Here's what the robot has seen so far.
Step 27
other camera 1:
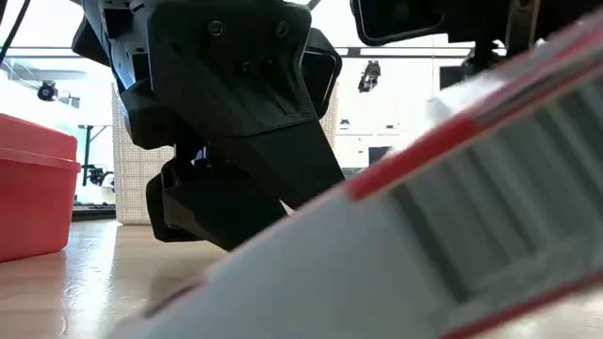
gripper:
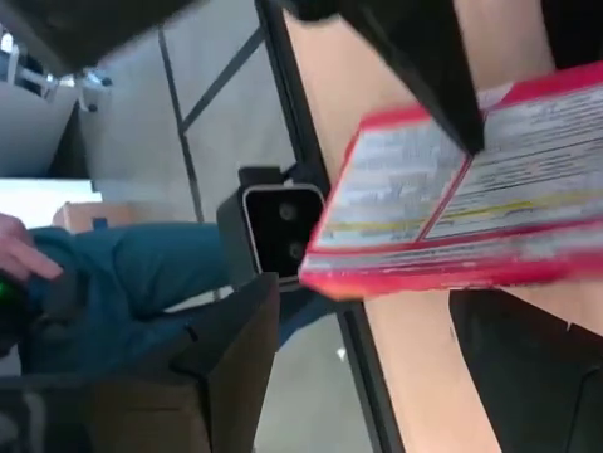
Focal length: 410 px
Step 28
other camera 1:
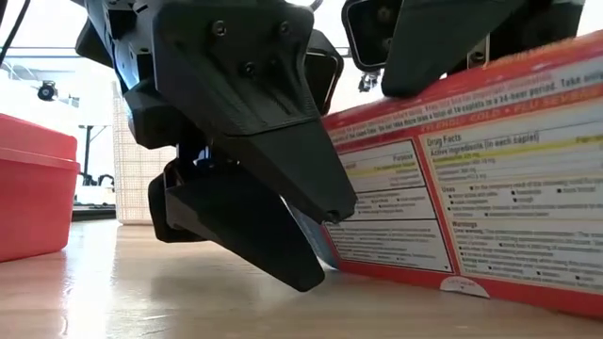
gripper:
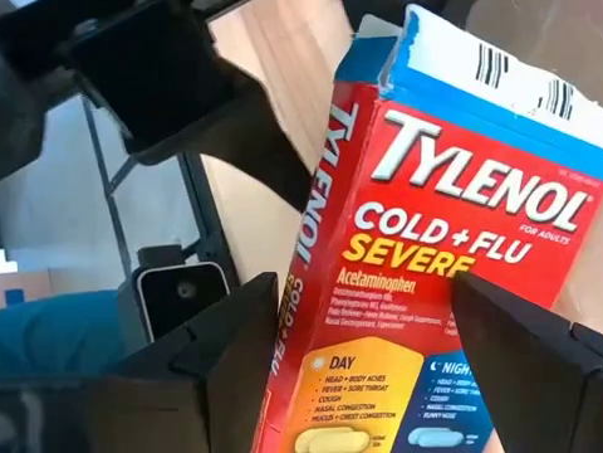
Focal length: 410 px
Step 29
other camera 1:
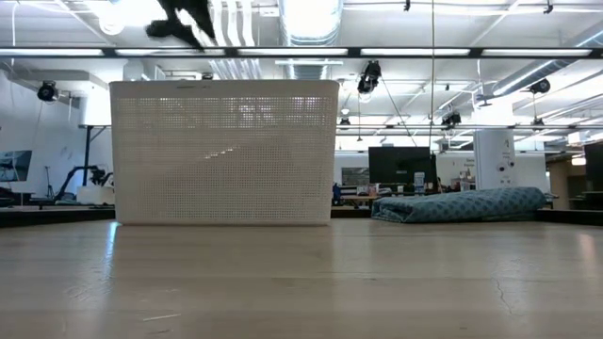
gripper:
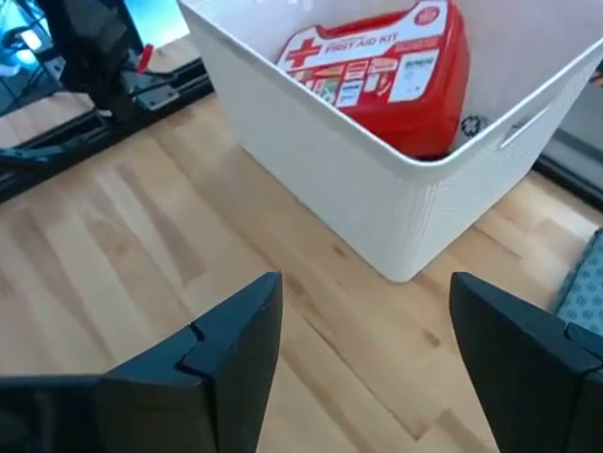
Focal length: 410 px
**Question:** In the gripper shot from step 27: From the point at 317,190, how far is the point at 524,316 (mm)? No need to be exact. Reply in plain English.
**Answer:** The distance is about 140 mm.

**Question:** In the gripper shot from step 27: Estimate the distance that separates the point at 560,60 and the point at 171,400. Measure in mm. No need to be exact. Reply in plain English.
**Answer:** Just about 132 mm.

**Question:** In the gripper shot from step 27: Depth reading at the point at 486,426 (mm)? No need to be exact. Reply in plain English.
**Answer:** Looks like 149 mm.

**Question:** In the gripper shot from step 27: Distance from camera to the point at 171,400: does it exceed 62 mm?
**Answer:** No.

